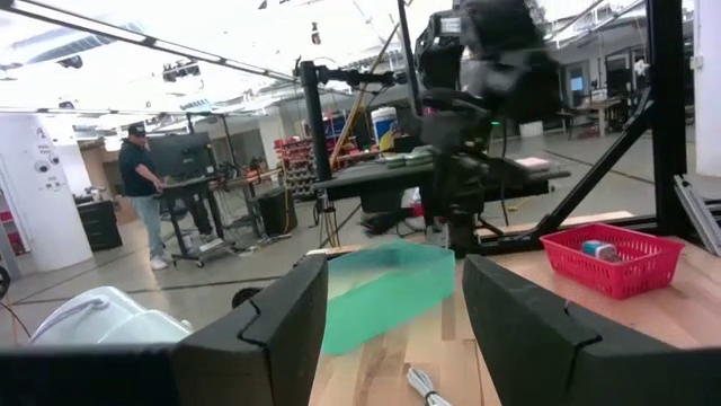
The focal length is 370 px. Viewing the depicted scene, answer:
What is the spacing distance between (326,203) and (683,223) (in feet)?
3.064

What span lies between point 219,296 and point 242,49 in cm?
306.1

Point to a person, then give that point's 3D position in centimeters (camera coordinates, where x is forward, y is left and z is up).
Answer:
[143, 193], at (345.1, 209.6, 12.7)

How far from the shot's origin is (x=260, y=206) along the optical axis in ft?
12.276

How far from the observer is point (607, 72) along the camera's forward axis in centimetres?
417.7

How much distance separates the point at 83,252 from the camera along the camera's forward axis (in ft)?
14.295

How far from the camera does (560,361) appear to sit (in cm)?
6.2

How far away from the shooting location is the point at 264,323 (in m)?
0.065

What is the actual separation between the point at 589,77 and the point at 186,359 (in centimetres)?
517.5

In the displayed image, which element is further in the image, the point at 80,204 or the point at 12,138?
the point at 80,204

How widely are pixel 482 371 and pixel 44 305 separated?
13.710 ft

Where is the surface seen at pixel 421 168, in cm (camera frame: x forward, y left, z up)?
(114.9, -18.3, 12.0)

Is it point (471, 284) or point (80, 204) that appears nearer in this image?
point (471, 284)

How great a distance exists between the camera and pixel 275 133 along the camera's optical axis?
15.554 ft

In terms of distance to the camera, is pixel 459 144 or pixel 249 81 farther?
pixel 249 81

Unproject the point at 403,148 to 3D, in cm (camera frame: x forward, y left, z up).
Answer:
(141.9, -15.6, 22.7)

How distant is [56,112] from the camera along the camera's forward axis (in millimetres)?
4373

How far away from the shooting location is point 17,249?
409.7 centimetres
